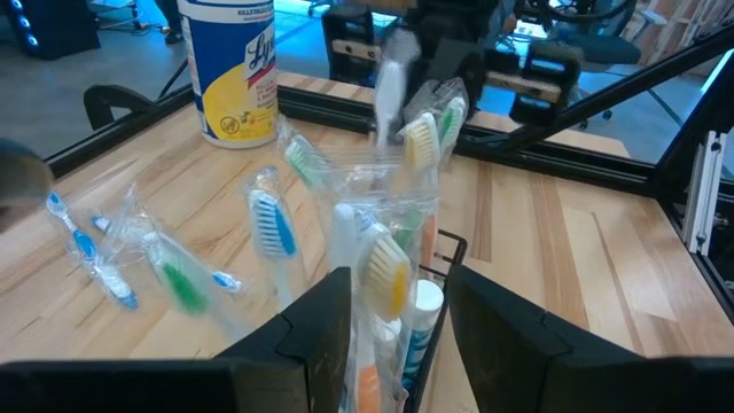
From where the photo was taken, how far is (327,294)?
0.273ft

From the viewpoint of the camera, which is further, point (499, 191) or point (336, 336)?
point (499, 191)

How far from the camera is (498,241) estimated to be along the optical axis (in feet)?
1.369

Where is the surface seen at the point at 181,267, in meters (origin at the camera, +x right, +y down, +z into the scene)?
(-0.059, 0.018, 0.116)

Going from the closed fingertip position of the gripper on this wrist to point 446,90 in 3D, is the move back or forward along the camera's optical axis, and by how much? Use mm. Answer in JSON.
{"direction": "forward", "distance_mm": 127}

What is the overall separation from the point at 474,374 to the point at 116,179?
18.73 inches

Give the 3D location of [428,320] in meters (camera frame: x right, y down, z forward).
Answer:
(0.034, 0.063, 0.211)

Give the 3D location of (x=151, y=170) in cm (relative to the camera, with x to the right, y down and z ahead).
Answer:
(-26.5, -4.8, 45.0)

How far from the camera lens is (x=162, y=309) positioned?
30.6 cm

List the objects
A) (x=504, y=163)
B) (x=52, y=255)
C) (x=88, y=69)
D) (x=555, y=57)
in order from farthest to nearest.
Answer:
(x=88, y=69) > (x=504, y=163) > (x=52, y=255) > (x=555, y=57)

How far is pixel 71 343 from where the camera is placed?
27.4 cm

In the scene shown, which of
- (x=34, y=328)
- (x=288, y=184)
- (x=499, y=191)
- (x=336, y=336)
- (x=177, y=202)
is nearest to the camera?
(x=336, y=336)

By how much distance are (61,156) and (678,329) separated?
67.8 centimetres

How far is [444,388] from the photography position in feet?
0.908

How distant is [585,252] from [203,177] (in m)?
0.456

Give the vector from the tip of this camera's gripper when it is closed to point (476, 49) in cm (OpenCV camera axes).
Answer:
(5.7, -11.9, 12.2)

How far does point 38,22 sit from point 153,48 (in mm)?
739

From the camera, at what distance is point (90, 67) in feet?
8.824

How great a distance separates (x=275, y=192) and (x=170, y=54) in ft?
11.693

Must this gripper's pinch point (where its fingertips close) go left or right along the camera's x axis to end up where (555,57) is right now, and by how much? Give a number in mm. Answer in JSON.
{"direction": "right", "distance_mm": 105}

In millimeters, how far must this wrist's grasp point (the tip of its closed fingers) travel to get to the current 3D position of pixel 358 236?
18

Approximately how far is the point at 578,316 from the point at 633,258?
136mm

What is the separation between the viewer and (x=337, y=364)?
81 millimetres

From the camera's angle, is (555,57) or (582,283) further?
(582,283)

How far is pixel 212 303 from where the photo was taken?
129 mm

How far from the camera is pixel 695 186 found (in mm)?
456

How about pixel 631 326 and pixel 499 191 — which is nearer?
pixel 631 326
